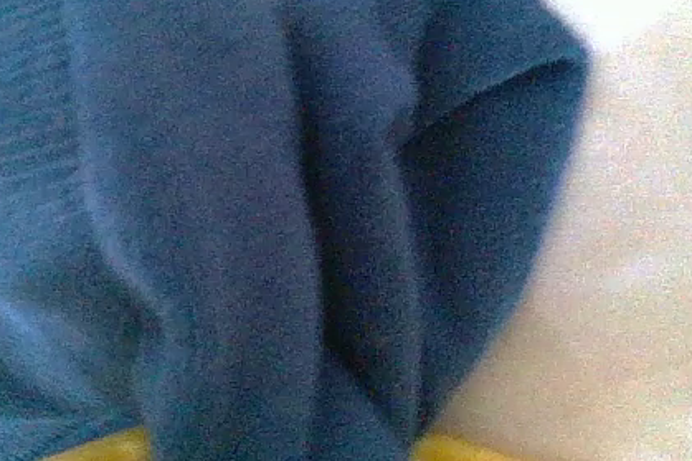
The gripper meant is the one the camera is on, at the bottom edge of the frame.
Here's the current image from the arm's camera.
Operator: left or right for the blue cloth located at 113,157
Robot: left
